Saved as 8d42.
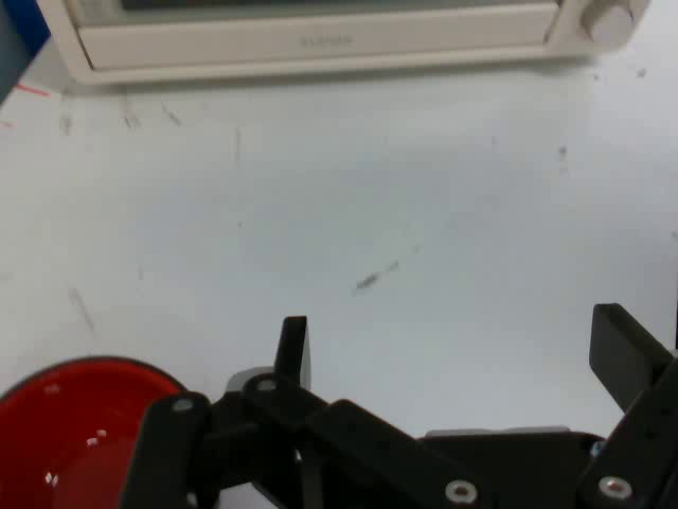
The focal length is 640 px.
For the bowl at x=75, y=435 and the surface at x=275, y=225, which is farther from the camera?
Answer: surface at x=275, y=225
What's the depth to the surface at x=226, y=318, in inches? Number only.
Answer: 19.5
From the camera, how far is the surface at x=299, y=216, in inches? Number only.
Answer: 21.4
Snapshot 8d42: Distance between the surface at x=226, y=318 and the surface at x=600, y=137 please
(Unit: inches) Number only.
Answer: 14.9
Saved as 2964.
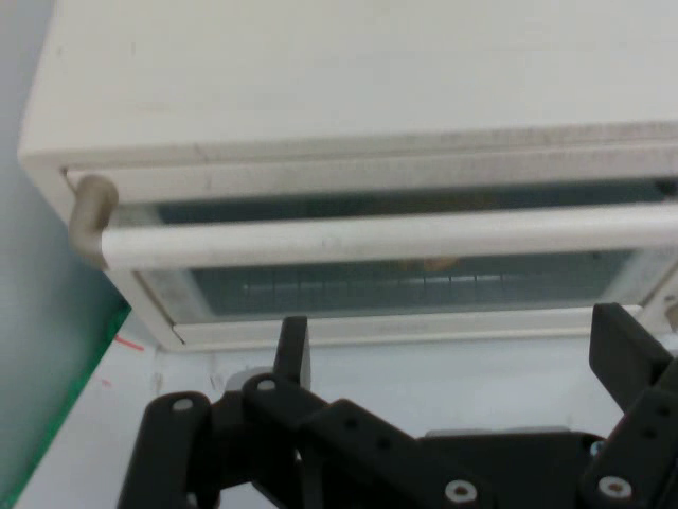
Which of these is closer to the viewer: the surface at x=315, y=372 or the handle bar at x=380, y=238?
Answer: handle bar at x=380, y=238
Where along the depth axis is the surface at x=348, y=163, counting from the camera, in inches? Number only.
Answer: 14.0
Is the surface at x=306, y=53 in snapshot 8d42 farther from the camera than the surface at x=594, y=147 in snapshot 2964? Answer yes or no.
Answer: Yes
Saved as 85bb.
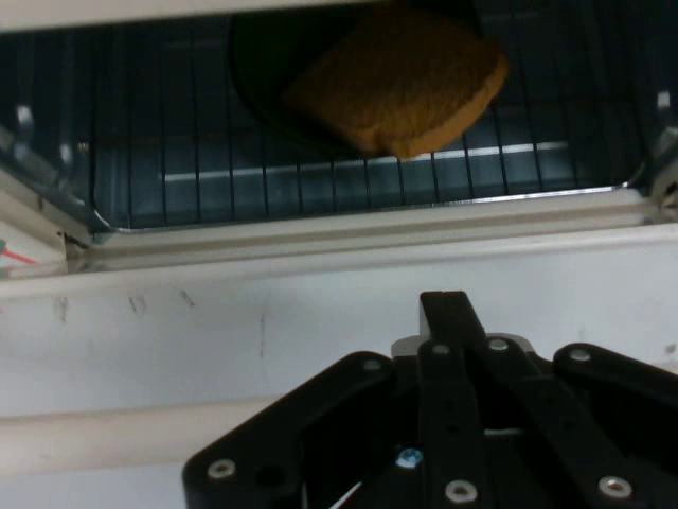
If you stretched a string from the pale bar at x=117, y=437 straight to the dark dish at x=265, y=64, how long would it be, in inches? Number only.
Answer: 11.1
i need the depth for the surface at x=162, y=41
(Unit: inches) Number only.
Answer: 20.7
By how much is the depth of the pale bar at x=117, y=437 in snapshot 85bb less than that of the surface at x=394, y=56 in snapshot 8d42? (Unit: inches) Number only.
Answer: 5.0
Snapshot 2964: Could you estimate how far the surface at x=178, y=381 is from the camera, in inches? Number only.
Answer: 24.5
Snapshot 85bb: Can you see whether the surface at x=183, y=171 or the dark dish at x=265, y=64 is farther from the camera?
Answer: surface at x=183, y=171
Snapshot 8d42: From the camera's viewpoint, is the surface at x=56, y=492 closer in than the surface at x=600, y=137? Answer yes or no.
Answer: Yes
